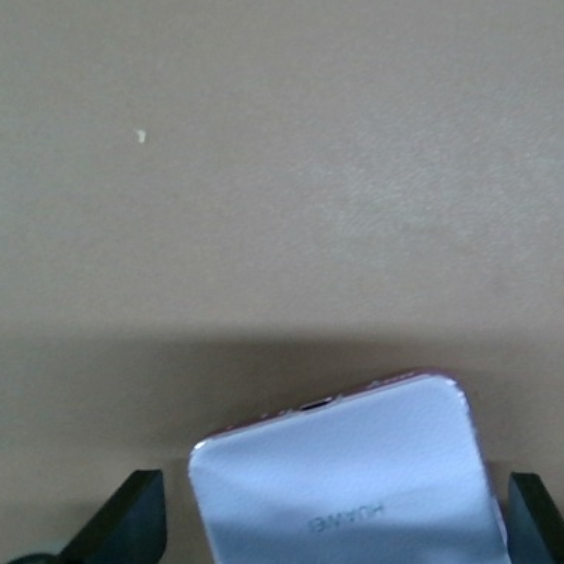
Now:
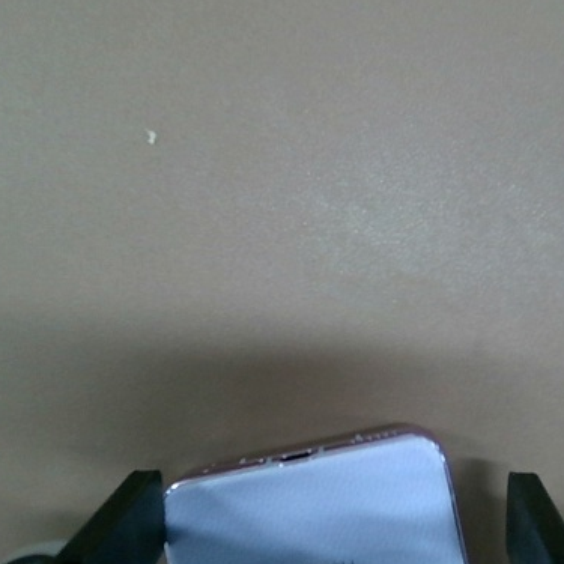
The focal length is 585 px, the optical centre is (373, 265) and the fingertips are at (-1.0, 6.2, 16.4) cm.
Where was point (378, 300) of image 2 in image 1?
[390, 255]
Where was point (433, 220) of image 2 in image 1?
[431, 166]
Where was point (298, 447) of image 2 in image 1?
[317, 398]
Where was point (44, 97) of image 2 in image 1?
[32, 115]
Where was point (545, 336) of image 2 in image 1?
[562, 262]
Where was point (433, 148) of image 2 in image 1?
[419, 95]
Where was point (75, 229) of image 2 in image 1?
[85, 238]
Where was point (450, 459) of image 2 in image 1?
[470, 395]
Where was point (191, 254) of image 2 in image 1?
[201, 243]
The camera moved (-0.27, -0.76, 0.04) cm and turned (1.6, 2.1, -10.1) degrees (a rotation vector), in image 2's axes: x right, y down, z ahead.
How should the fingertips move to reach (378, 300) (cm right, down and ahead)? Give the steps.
Same point in image 1: (390, 255)
Lens distortion: small
With the camera's turn undone = (390, 255) rotated by (-1.6, -2.1, 10.1) degrees = (369, 273)
Parallax in y = 273 - 300 = -27 px
Pixels from centre = 273 - 265 = 8 px
Depth = (focal length · move down - pixels from centre · move ahead) / parallax = (585 · (-0.76) - 8 · 0.04) / (-27) = (-444.6 - 0.32) / (-27) = -444.92 / (-27) = 16.5 cm
Right of the camera = (x - centre x) · depth / focal length = (378 - 373) · 16.5 / 585 = 0.1 cm
Down from the camera = (y - centre y) · depth / focal length = (300 - 265) · 16.5 / 585 = 1.0 cm
From the fingertips = (right, down, depth) - fingertips = (0.1, 1.0, 16.5) - (-1.0, 6.2, 16.4) = (1.1, -5.2, 0.1) cm
If I closed now, would that point be between the fingertips? no
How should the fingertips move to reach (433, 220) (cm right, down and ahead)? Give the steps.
Same point in image 1: (431, 166)
Lens distortion: small
With the camera's turn undone = (431, 166) rotated by (-1.6, -2.1, 10.1) degrees = (424, 193)
Parallax in y = 193 - 220 = -27 px
Pixels from centre = 193 - 265 = -72 px
Depth = (focal length · move down - pixels from centre · move ahead) / parallax = (585 · (-0.76) - (-72) · 0.04) / (-27) = (-444.6 - (-2.88)) / (-27) = -441.72 / (-27) = 16.4 cm
Right of the camera = (x - centre x) · depth / focal length = (433 - 373) · 16.4 / 585 = 1.7 cm
Down from the camera = (y - centre y) · depth / focal length = (220 - 265) · 16.4 / 585 = -1.3 cm
From the fingertips = (right, down, depth) - fingertips = (1.7, -1.3, 16.4) - (-1.0, 6.2, 16.4) = (2.7, -7.5, 0.0) cm
If I closed now, would that point be between the fingertips? no
